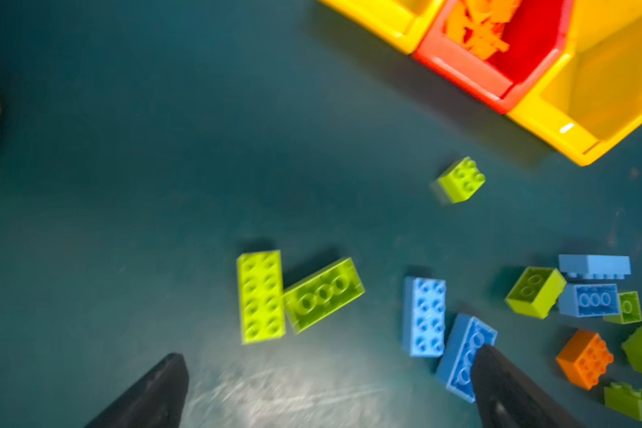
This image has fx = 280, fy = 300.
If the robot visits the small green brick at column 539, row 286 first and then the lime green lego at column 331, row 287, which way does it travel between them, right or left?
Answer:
left
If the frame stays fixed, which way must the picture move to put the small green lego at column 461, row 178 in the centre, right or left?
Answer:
left
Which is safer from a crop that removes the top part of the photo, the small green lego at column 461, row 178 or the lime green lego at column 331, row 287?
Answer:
the lime green lego
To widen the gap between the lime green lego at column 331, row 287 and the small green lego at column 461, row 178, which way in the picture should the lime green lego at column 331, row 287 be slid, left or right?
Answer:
left
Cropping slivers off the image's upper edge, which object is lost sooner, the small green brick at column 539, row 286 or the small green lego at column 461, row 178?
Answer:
the small green lego
